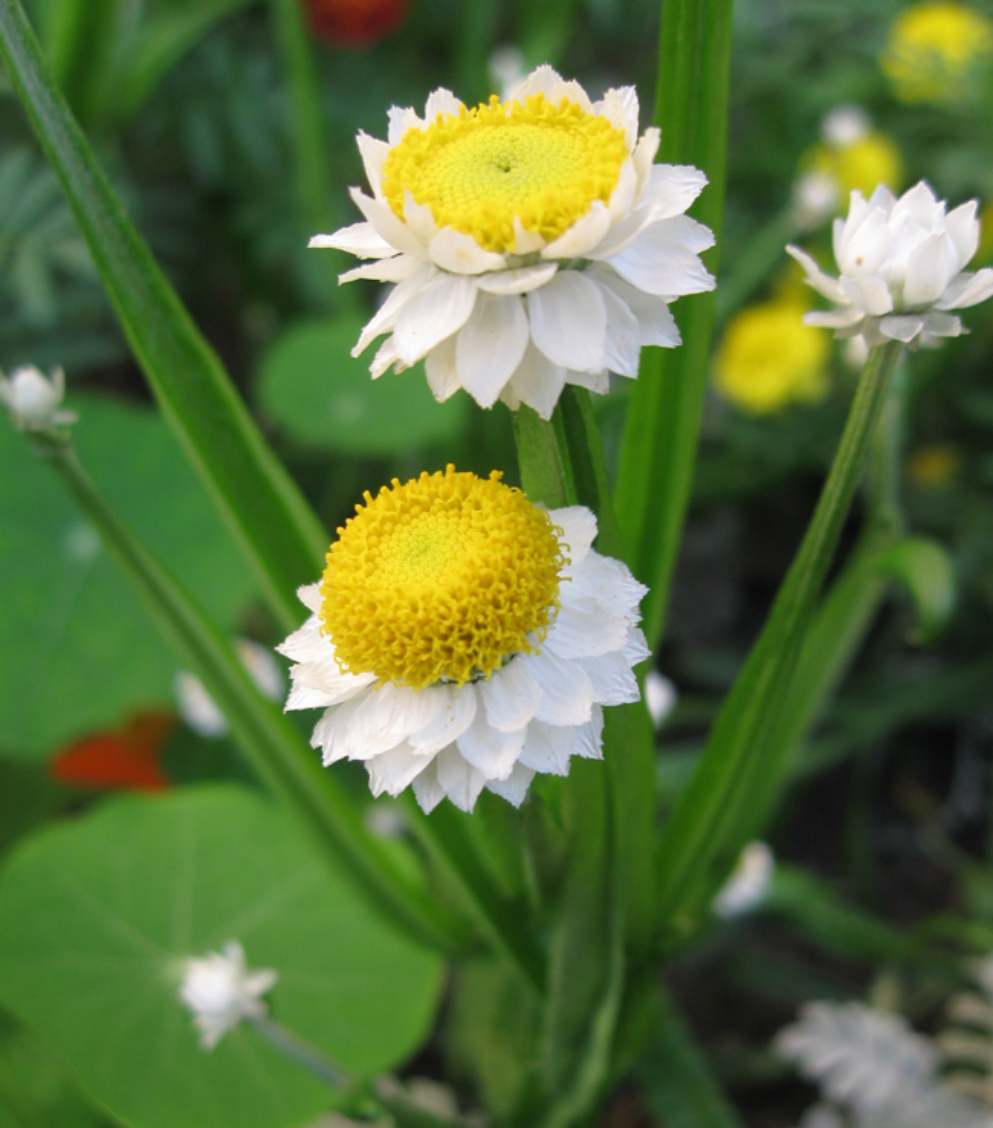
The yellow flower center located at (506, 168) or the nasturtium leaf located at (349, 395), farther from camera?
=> nasturtium leaf
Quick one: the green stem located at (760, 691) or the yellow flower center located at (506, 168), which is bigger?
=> green stem
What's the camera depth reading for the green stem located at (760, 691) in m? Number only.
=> 0.099
